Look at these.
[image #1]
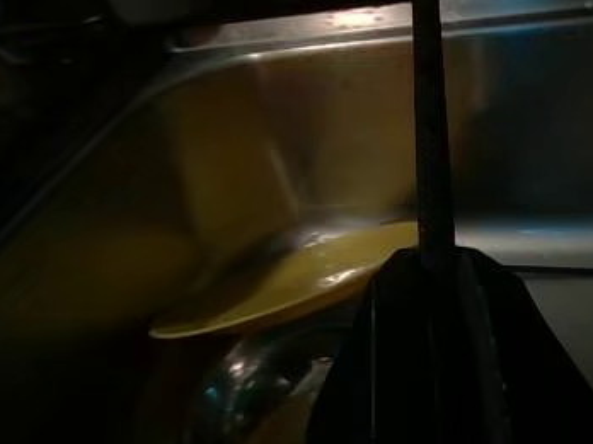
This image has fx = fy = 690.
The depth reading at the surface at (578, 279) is 18.8 in.
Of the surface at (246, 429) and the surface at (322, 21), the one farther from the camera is the surface at (322, 21).
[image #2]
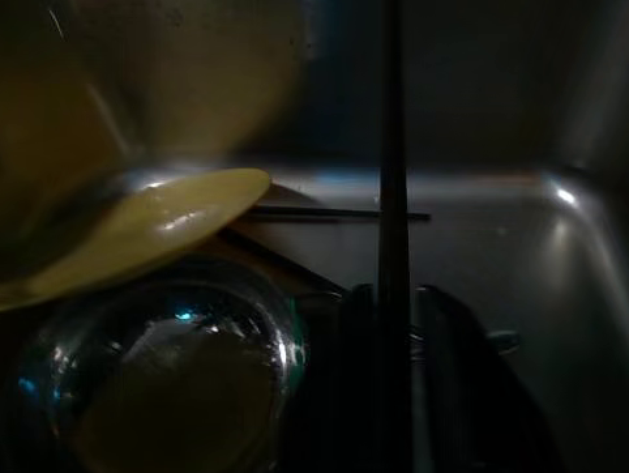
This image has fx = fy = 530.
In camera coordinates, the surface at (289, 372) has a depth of 11.5 in.
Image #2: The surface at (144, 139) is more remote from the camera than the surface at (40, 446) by 5.8 in.
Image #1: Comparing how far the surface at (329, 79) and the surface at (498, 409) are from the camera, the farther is the surface at (329, 79).
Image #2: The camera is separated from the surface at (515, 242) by 15.2 in.
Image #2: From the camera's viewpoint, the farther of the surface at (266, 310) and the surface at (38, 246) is the surface at (38, 246).
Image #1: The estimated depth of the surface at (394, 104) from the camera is 19.0 in.
